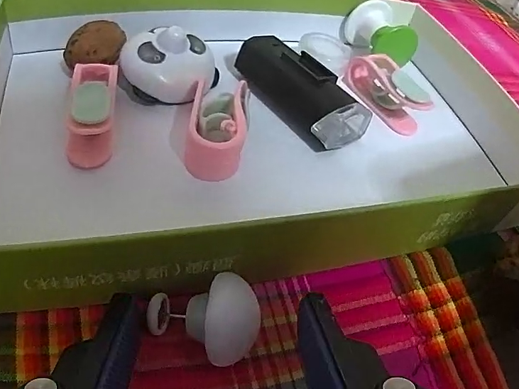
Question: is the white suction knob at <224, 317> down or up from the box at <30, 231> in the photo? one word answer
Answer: Down

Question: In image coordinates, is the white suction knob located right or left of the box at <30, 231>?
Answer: Right

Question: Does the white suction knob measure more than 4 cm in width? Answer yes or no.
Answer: No

